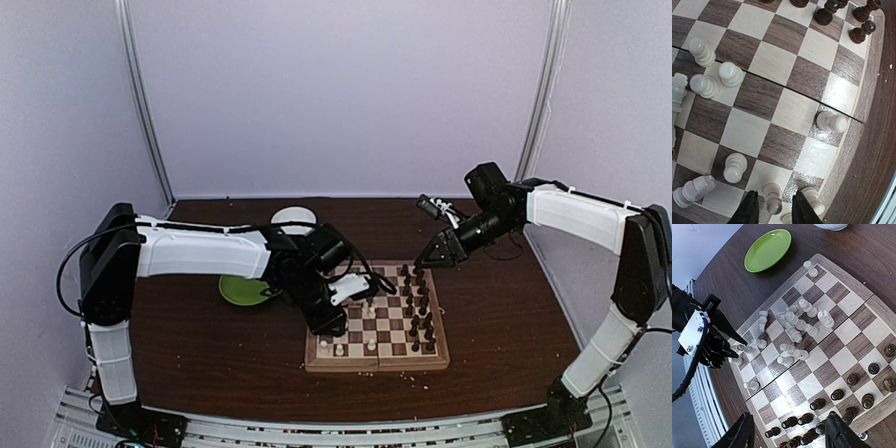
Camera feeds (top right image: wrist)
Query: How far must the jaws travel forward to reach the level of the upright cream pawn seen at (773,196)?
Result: 1.0 cm
